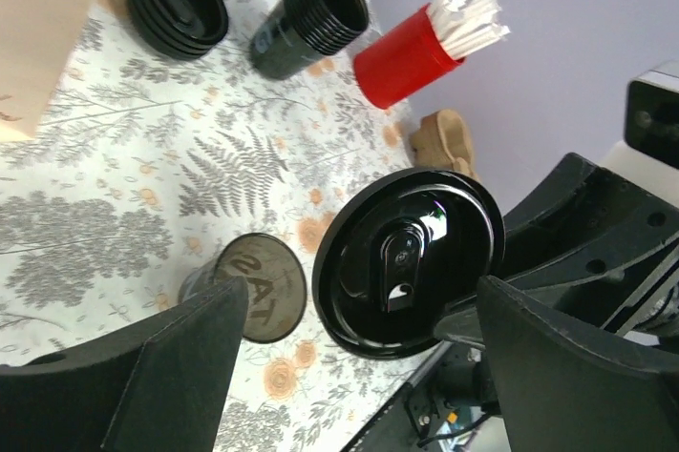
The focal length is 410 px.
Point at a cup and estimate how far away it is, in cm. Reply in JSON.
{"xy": [315, 23], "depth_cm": 43.7}
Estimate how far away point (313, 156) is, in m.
0.553
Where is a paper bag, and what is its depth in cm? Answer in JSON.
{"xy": [20, 27], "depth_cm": 21.0}
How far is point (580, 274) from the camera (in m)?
0.184
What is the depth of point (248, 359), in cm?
40.3
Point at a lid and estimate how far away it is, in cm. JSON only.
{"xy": [413, 239], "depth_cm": 17.3}
